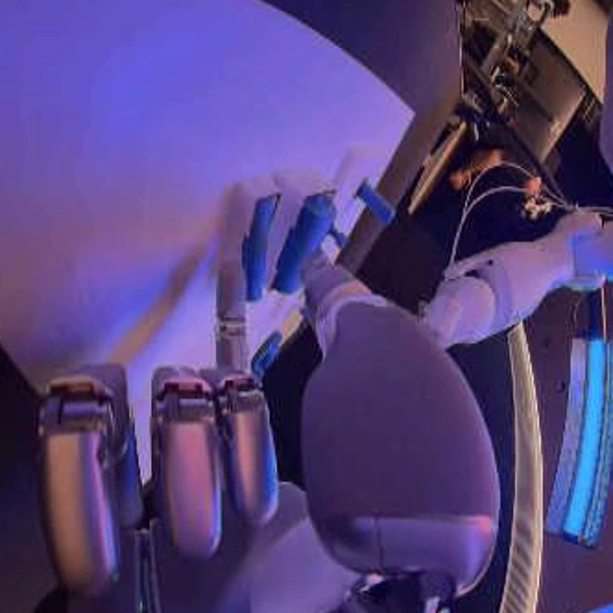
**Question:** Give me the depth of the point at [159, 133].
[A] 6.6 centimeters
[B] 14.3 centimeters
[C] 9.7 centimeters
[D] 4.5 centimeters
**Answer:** [A]

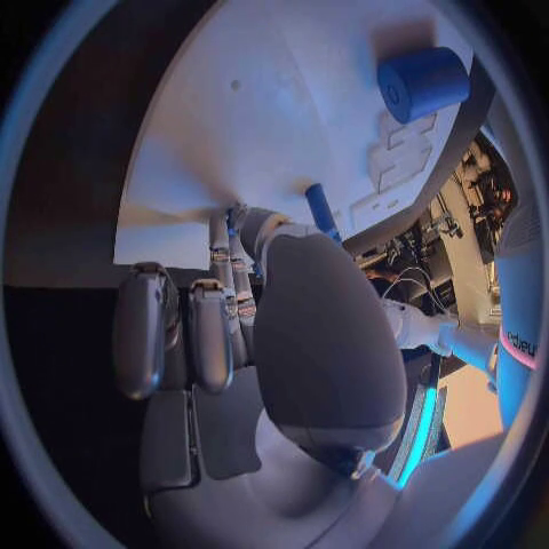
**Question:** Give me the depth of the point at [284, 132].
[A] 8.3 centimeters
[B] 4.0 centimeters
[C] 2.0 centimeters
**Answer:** [A]

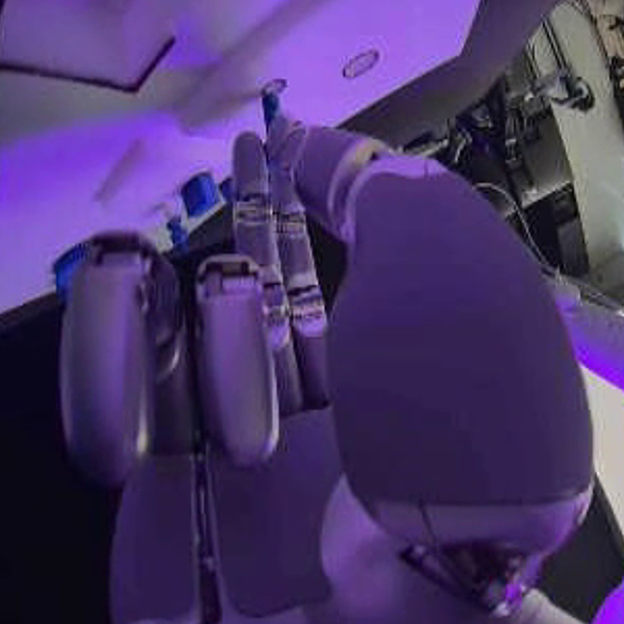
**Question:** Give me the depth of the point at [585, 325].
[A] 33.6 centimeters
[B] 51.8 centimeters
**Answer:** [A]

